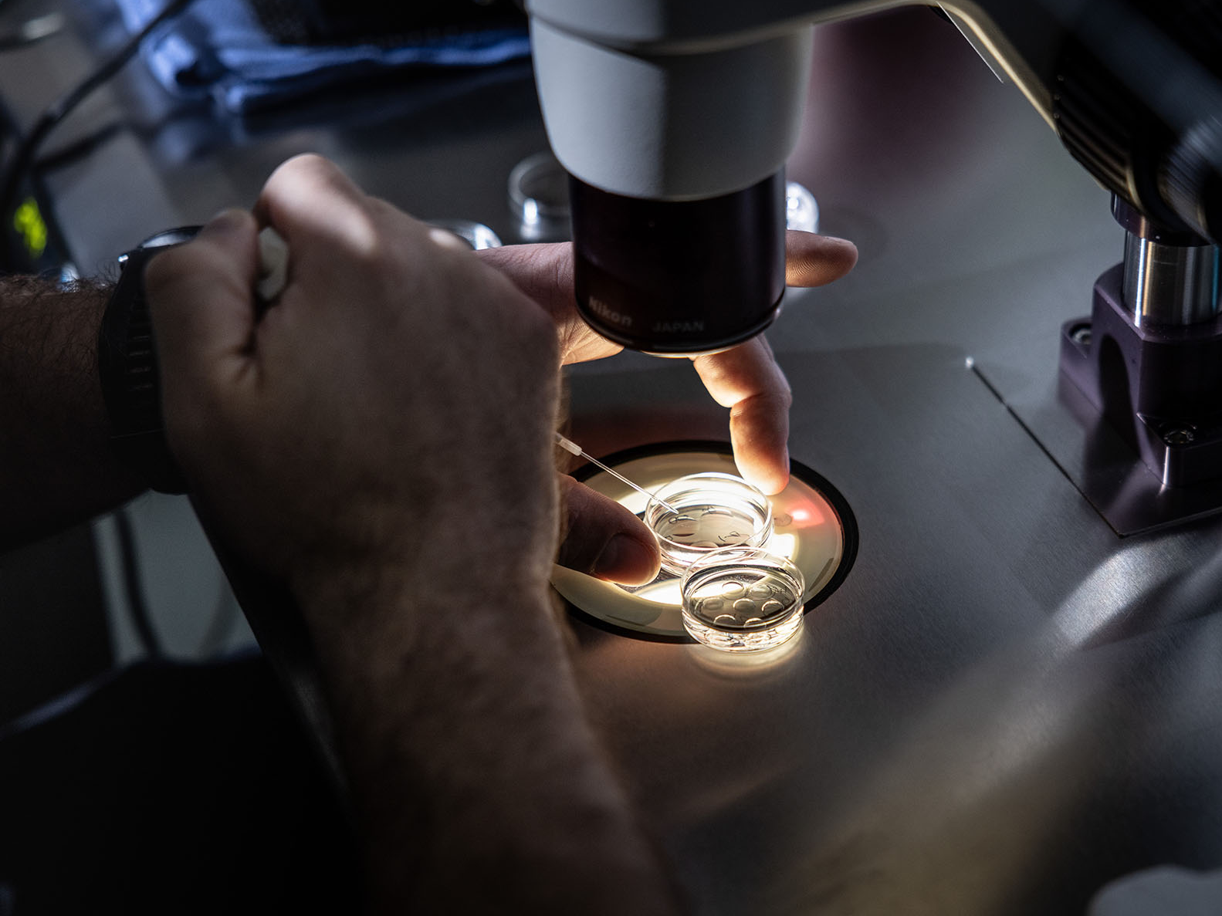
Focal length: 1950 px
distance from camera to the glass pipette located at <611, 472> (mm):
555
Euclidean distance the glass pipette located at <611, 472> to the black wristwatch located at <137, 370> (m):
0.14
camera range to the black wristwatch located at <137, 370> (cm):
55
